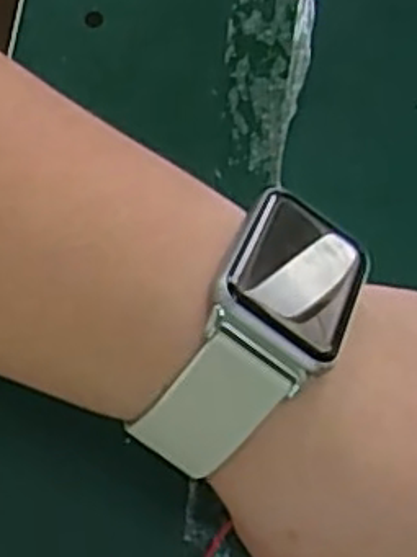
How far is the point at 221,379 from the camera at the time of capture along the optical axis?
0.687ft

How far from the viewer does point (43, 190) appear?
21.2 cm

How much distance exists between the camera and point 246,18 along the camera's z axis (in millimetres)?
323

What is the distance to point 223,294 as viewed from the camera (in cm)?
20.5

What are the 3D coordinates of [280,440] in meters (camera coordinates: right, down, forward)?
(0.015, 0.035, 0.212)

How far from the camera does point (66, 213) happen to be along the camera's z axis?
21.0 cm

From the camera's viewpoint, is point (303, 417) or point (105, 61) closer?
point (303, 417)

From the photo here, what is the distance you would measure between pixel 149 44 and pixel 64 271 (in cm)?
13.7

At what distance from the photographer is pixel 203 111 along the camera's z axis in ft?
1.021

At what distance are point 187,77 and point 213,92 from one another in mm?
10

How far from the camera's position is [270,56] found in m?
0.319

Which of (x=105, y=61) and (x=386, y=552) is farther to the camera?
(x=105, y=61)

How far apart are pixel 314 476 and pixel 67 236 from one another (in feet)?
0.246

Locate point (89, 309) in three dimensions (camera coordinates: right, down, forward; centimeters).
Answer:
(-2.6, 0.7, 20.8)

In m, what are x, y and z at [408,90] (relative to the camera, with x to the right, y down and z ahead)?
(0.067, -0.063, 0.317)

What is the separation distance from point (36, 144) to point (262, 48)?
12.8cm

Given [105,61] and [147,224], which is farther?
[105,61]

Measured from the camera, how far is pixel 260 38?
321mm

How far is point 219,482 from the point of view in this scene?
8.72 inches
